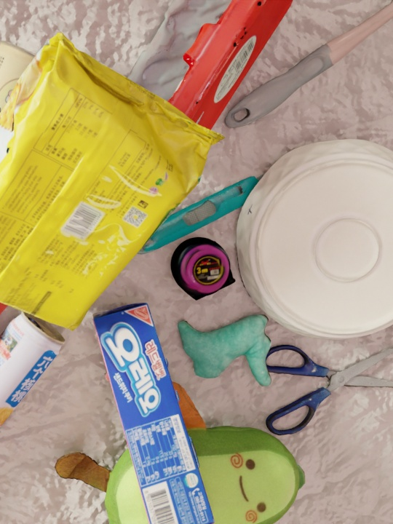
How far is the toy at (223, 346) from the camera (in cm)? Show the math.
Edges: (182, 346), (270, 346)
True size across the view ~ 8.9 cm
Apparent size = 270 - 182 = 88 px
Focal length ~ 670 px
Distance from the camera = focal length * true size / apparent size = 670 * 8.9 / 88 = 67.8 cm
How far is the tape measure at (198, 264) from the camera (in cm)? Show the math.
Edges: (185, 240), (213, 293)
True size across the view ~ 5.9 cm
Apparent size = sqrt((213 - 185)**2 + (293 - 240)**2) = 60 px
Distance from the camera = focal length * true size / apparent size = 670 * 5.9 / 60 = 65.9 cm
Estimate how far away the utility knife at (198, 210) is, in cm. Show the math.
Edges: (139, 252), (257, 179)
True size across the view ~ 13.7 cm
Apparent size = sqrt((257 - 139)**2 + (252 - 179)**2) = 139 px
Distance from the camera = focal length * true size / apparent size = 670 * 13.7 / 139 = 66.0 cm
